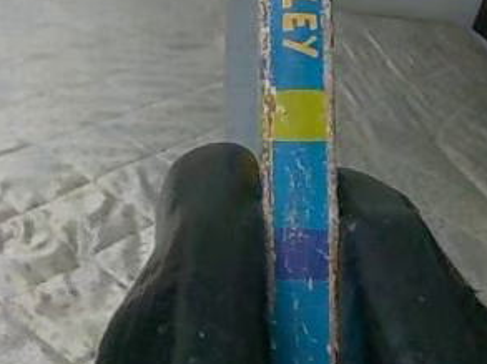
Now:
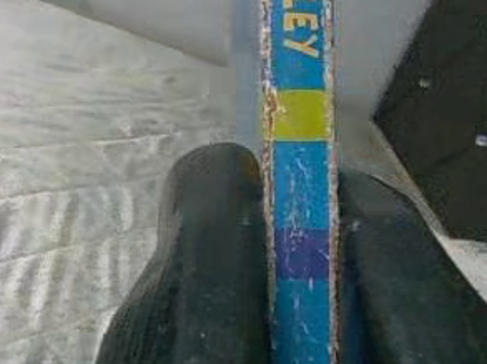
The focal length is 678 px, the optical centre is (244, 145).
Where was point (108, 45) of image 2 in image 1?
[213, 12]
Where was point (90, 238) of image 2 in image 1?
hidden
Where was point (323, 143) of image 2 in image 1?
moved
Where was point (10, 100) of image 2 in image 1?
[162, 92]
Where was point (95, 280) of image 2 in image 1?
hidden
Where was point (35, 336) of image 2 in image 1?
hidden
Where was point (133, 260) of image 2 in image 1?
hidden
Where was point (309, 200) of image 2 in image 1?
moved
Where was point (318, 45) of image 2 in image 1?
moved
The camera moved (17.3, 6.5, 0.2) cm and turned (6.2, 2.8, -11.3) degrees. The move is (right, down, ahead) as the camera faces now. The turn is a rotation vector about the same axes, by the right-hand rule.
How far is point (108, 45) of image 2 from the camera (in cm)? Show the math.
Match in image 1: (213, 12)
Lens distortion: small
Without the rotation = (213, 12) rotated by (-6.2, -2.8, 11.3) degrees = (200, 80)
Disparity in x = 200 - 108 = 92 px
Pixels from centre = 200 - 244 = -44 px
Depth = (focal length * move right - pixels from centre * move ahead) / disparity = (678 * 17.3 - (-44) * 0.2) / 92 = (11729.4 - (-8.8)) / 92 = 11738.2 / 92 = 127.6 cm
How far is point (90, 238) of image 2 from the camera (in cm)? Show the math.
Match in image 1: hidden, so can't triangulate
Depth by eye ~ 75.1 cm
